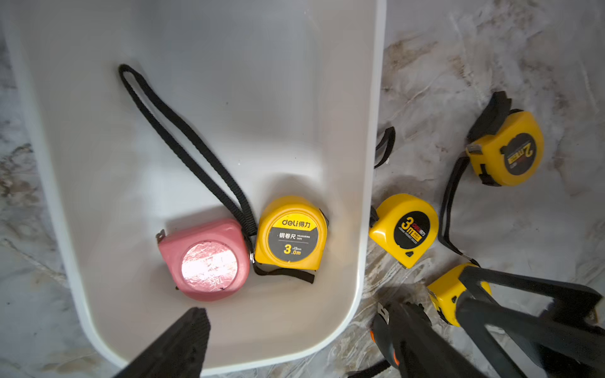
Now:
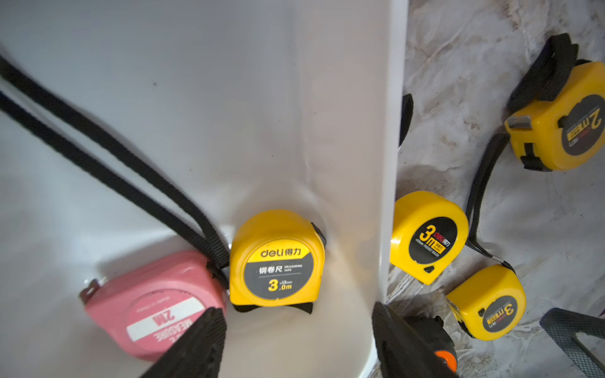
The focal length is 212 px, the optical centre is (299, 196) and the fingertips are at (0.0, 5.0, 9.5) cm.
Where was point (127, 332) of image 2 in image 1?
[182, 270]
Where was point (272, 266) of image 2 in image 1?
[288, 233]
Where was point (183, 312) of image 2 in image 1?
[221, 260]
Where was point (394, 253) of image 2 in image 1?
[382, 237]
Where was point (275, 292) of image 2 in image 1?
[288, 255]
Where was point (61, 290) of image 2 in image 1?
[141, 233]
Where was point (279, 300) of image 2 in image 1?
[291, 262]
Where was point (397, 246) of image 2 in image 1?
[384, 232]
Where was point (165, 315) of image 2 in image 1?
[209, 260]
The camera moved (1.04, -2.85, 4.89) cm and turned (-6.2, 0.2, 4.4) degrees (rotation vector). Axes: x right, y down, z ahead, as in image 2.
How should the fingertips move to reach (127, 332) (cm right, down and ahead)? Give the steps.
Match in image 1: (182, 270)
Lens distortion: small
Without the rotation = (182, 270) rotated by (6.2, -0.2, -4.4) degrees = (190, 254)
Disparity in y = 254 − 332 = -78 px
Pixels from centre = 254 − 196 = 58 px
Depth = (focal length × move down − pixels from centre × move ahead) / disparity = (212 × (-2.85) − 58 × 4.89) / (-78) = (-604.2 − 283.62) / (-78) = -887.82 / (-78) = 11.4 cm
Right of the camera ≈ -9.2 cm
Down from the camera ≈ 6.8 cm
Offset = (right, down, depth) − fingertips = (-9.2, 6.8, 11.4) − (0.0, 5.0, 9.5) = (-9.2, 1.8, 1.9) cm
If I closed now, would that point be between the fingertips? no
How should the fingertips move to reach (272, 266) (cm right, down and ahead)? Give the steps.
Match in image 1: (288, 233)
Lens distortion: small
Without the rotation = (288, 233) rotated by (6.2, -0.2, -4.4) degrees = (289, 210)
Disparity in y = 210 − 266 = -56 px
Pixels from centre = 210 − 196 = 14 px
Depth = (focal length × move down − pixels from centre × move ahead) / disparity = (212 × (-2.85) − 14 × 4.89) / (-56) = (-604.2 − 68.46) / (-56) = -672.66 / (-56) = 12.0 cm
Right of the camera ≈ -1.5 cm
Down from the camera ≈ 3.7 cm
Offset = (right, down, depth) − fingertips = (-1.5, 3.7, 12.0) − (0.0, 5.0, 9.5) = (-1.5, -1.3, 2.5) cm
If I closed now, would that point be between the fingertips? no
